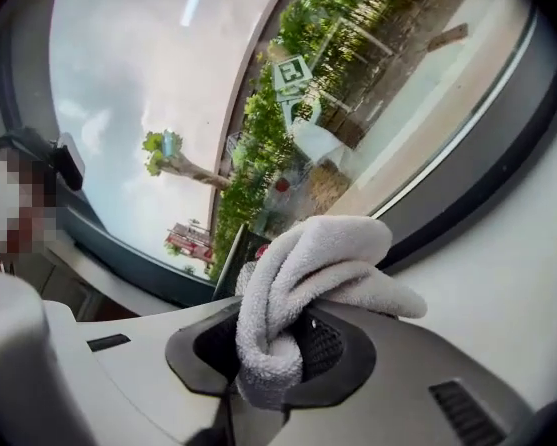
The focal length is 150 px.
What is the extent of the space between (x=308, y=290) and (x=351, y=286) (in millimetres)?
31

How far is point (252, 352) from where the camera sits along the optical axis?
66 millimetres

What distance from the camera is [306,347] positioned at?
2.97 inches

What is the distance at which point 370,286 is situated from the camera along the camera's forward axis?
90mm

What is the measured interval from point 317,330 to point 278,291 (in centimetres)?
3.0

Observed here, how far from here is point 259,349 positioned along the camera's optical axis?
0.068 meters

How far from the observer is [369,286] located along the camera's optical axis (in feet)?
0.295

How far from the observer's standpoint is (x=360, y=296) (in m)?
0.087

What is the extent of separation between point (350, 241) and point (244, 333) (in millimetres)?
82

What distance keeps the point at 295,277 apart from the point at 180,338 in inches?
2.59

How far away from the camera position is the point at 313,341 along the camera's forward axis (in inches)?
2.83

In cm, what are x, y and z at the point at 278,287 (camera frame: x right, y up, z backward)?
(0.0, -3.7, -8.3)

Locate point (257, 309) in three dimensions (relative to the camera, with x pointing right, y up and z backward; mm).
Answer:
(-11, -47, -75)

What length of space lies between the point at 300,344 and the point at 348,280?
5.1 centimetres

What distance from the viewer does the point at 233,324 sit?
0.235ft

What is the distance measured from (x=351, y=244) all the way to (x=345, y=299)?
0.036 meters

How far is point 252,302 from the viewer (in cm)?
7.6

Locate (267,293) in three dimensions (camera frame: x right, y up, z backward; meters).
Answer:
(-0.006, -0.040, -0.081)
